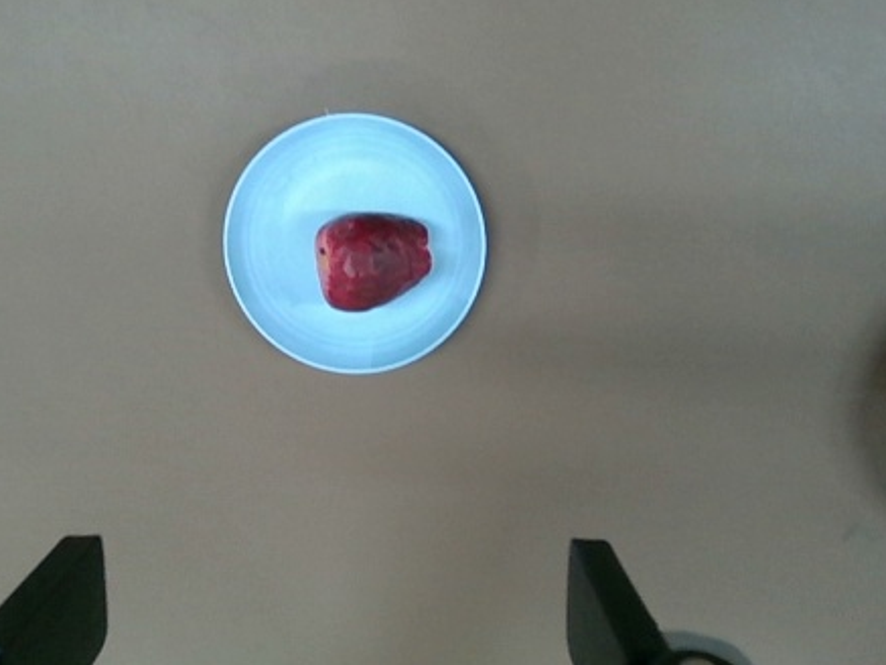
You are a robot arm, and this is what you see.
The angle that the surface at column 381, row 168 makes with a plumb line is 83 degrees.
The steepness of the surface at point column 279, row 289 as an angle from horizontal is 15 degrees.
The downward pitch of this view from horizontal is 75 degrees.
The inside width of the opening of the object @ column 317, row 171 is 186 millimetres.
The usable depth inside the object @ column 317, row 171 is 16 millimetres.
